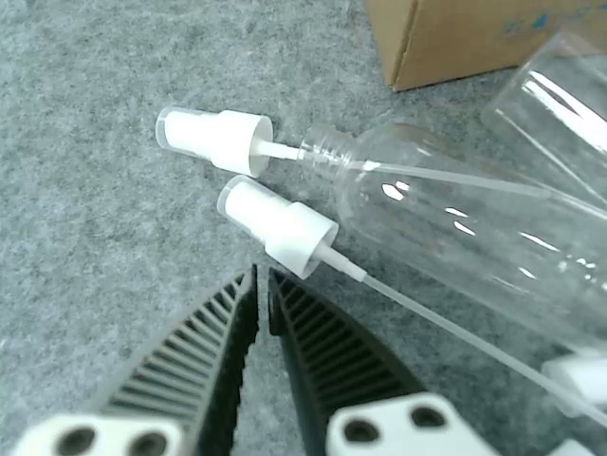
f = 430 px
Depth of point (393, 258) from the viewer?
It's roughly 16.0 centimeters from the lens.
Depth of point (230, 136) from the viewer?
It's roughly 16.4 centimeters from the lens.
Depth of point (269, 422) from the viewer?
It's roughly 15.4 centimeters from the lens.
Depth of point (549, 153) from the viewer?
It's roughly 16.0 centimeters from the lens.
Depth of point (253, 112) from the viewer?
It's roughly 18.1 centimeters from the lens.
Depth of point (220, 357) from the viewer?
It's roughly 9.5 centimeters from the lens.
